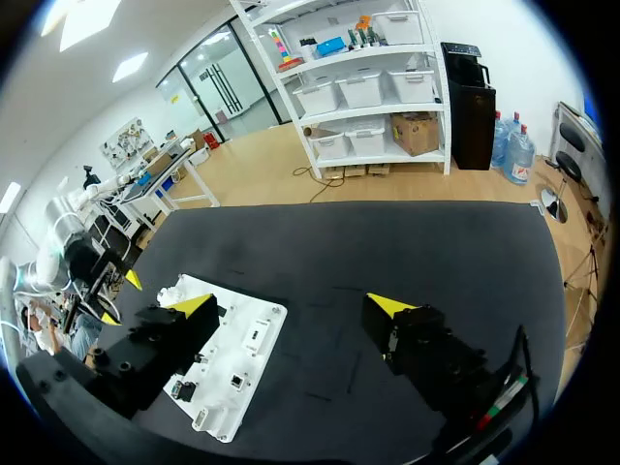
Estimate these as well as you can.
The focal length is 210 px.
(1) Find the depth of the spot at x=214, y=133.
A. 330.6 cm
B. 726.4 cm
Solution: A
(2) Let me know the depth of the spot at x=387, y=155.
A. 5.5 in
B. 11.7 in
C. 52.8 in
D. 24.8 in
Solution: C
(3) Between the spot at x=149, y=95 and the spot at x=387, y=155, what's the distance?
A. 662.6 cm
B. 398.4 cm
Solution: B
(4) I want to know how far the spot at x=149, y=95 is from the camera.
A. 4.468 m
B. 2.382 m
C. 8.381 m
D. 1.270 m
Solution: B
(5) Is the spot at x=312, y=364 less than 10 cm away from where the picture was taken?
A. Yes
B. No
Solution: B
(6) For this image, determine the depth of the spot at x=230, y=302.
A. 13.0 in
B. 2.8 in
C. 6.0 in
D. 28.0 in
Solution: A
